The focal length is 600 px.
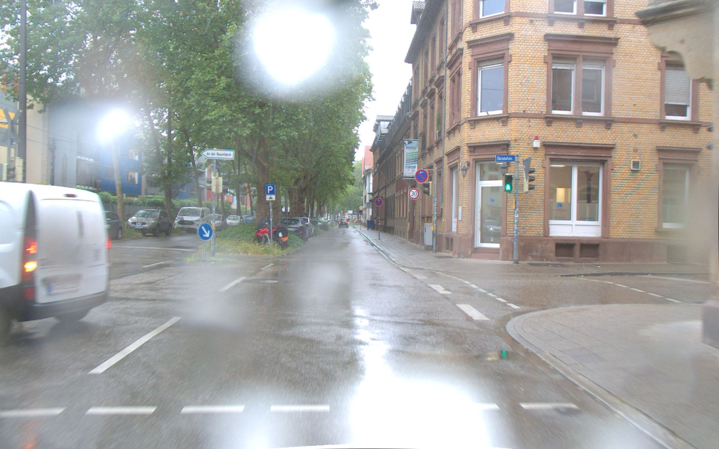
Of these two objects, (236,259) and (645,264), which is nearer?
(645,264)

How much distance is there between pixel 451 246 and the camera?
24.2m

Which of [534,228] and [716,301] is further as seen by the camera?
[534,228]

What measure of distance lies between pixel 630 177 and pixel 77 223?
19.1 m

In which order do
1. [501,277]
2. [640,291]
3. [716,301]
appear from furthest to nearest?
[501,277]
[640,291]
[716,301]

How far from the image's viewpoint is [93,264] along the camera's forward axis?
7564mm

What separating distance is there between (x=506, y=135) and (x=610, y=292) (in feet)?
30.6

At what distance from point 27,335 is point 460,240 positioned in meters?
17.1

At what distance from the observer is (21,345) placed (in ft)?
22.4

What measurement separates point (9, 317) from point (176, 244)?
14749 mm

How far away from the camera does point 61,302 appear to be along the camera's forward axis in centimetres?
703

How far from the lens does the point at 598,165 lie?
21.5m

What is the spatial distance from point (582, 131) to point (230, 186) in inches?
754

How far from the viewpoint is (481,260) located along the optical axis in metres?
21.0

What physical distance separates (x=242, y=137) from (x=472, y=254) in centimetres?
1245

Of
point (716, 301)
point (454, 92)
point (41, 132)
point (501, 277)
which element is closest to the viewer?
point (716, 301)

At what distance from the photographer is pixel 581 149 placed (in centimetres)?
2072

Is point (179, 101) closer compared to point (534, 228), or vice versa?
point (534, 228)

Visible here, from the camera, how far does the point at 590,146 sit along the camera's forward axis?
2067cm

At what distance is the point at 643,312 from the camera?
9415 millimetres

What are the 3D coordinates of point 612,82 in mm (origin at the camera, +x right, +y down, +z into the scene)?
(8684, -4646, 21256)

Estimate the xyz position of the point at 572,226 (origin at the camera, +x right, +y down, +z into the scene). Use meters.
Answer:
(7.34, 0.19, 21.40)

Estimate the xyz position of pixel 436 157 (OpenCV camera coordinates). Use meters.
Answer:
(3.46, -2.95, 29.59)
